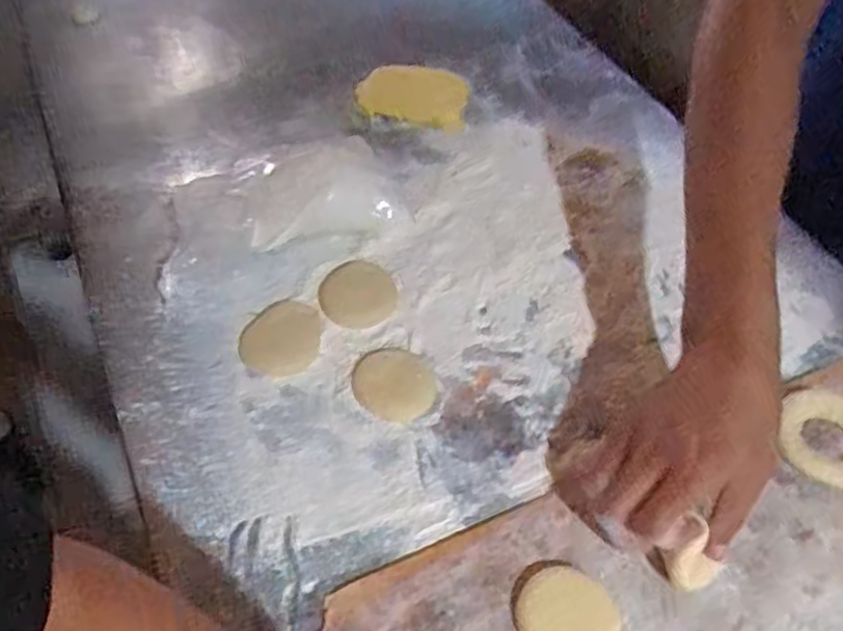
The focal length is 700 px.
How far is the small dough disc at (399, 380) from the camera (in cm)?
54.5
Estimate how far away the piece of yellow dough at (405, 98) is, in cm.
73.0
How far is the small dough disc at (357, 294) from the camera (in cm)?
59.4
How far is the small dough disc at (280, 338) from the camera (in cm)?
56.8
